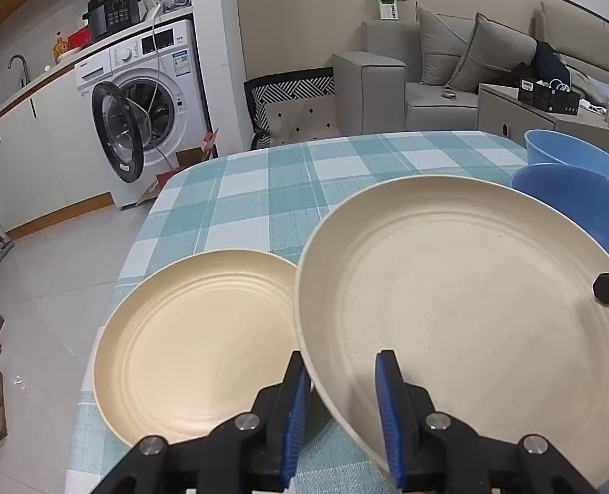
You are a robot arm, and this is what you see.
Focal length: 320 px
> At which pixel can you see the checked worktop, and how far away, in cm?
[295, 190], 44.3 cm
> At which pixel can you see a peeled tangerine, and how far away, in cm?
Peeled tangerine not found.
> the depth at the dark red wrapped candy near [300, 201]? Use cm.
No dark red wrapped candy in this image.
